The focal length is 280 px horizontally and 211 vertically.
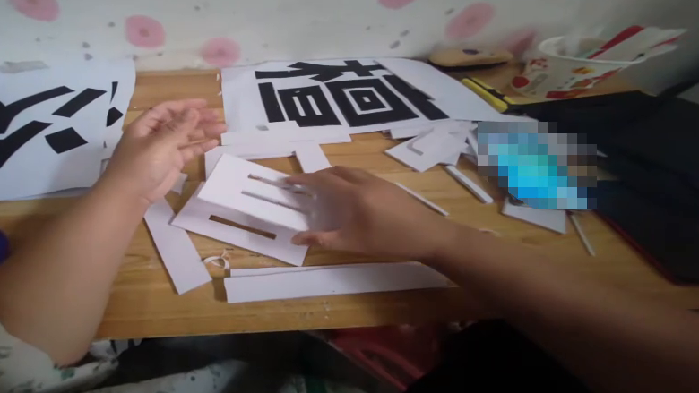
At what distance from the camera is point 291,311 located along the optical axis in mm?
256

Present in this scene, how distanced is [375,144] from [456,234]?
0.230 m

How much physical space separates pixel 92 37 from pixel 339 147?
0.501 metres

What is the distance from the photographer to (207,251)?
0.854 feet

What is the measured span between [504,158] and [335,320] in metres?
0.347

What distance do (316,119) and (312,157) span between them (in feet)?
0.360

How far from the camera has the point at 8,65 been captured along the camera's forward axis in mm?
314

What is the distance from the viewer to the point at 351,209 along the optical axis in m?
0.245

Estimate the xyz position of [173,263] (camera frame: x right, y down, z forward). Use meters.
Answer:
(-0.161, 0.088, 0.241)

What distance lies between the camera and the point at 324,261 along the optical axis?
0.962 ft

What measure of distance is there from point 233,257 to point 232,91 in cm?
38.5

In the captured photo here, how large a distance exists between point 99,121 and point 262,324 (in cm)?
42.1

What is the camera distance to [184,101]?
0.219 m

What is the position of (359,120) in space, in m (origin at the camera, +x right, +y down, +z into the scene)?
(0.016, -0.155, 0.461)

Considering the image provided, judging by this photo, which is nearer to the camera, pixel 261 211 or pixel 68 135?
pixel 261 211

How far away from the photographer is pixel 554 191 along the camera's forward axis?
43.3cm

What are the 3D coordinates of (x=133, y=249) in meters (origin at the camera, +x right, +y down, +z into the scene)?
(-0.210, 0.076, 0.241)

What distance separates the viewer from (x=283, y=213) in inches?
9.86

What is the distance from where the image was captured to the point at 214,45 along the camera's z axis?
45.1cm
